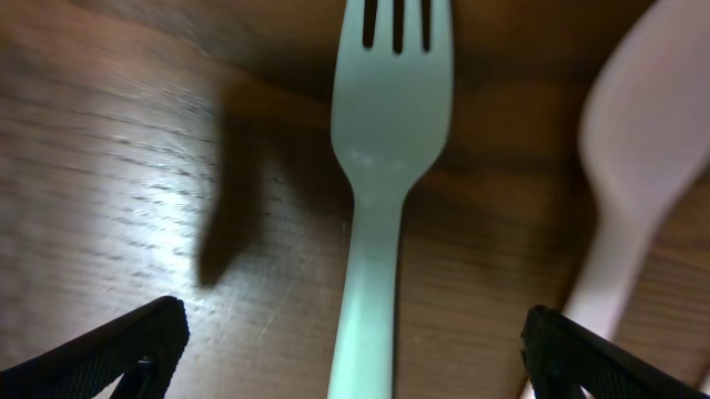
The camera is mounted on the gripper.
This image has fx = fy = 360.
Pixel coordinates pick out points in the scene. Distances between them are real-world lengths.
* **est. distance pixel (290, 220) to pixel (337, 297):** 3 centimetres
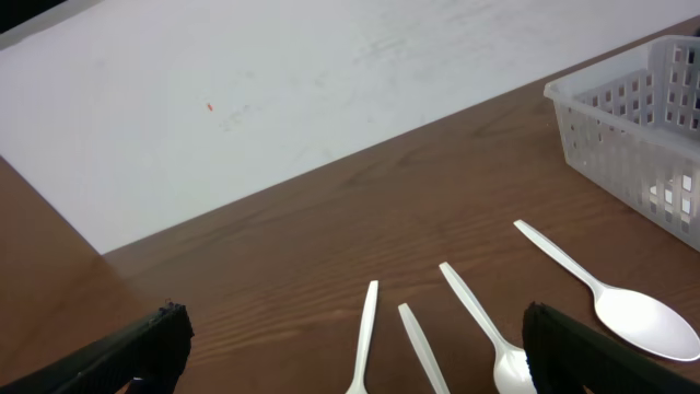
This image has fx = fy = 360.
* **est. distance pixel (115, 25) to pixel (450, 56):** 48 centimetres
